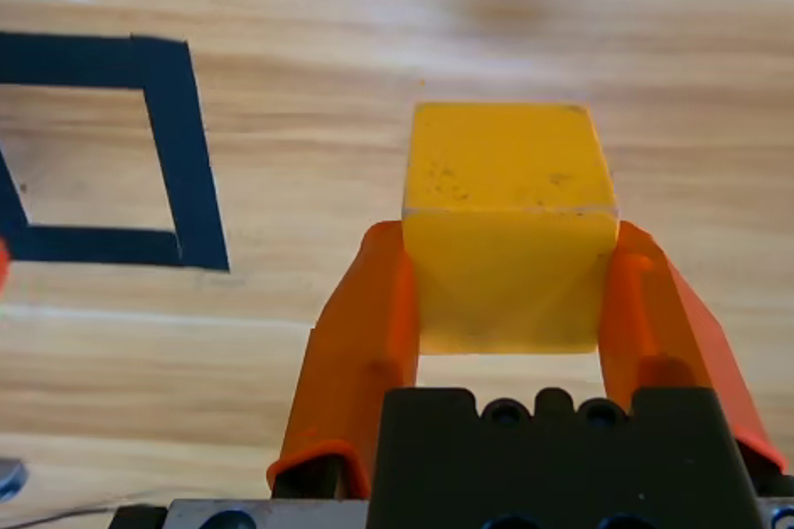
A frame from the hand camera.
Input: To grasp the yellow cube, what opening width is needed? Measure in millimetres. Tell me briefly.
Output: The real width of the yellow cube is roughly 41mm.
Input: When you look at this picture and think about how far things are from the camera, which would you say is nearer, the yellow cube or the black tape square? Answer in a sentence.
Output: Of the yellow cube and the black tape square, nearest the camera position is the yellow cube.
